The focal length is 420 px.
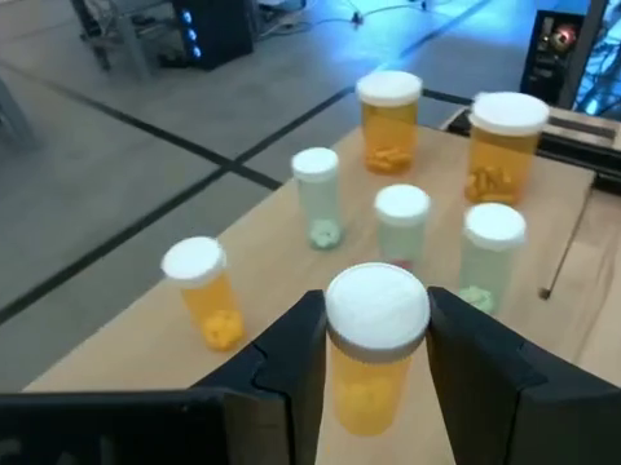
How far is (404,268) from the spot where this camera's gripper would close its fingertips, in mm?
126

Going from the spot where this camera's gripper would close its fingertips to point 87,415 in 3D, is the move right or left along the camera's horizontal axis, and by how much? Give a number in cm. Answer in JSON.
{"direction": "left", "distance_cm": 3.6}

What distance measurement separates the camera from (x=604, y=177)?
50.0cm

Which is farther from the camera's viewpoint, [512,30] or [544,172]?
[512,30]

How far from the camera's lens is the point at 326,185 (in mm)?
239

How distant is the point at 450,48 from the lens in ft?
9.574

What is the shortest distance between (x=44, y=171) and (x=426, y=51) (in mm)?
2500

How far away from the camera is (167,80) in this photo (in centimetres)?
294.3

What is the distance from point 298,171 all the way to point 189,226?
1.598 m

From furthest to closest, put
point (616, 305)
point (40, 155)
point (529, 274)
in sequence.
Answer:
point (40, 155) → point (616, 305) → point (529, 274)

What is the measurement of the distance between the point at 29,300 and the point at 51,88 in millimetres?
2040

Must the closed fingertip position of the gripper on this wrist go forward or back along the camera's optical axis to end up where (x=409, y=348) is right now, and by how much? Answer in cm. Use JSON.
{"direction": "back", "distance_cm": 2.0}

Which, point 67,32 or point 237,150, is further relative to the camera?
point 67,32

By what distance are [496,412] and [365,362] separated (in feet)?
0.107

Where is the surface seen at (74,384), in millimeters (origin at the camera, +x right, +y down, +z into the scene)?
(-118, 77, 215)

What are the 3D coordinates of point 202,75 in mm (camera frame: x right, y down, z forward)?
(-744, -1091, 2956)

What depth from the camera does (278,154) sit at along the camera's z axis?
2.103 meters

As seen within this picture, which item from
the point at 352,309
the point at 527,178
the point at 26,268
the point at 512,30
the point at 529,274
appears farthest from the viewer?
the point at 512,30

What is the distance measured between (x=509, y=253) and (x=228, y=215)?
5.462ft

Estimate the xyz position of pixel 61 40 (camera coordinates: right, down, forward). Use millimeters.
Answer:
(-2053, -1589, 3569)

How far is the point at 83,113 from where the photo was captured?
266.4cm

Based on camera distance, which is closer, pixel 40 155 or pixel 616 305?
pixel 616 305

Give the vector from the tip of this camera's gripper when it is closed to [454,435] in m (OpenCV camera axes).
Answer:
(0.013, 0.022, -0.025)

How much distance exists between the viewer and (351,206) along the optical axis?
30.2cm

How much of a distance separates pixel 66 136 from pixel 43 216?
762mm

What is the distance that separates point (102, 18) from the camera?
286.1 centimetres

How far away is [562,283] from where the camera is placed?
1.342 ft
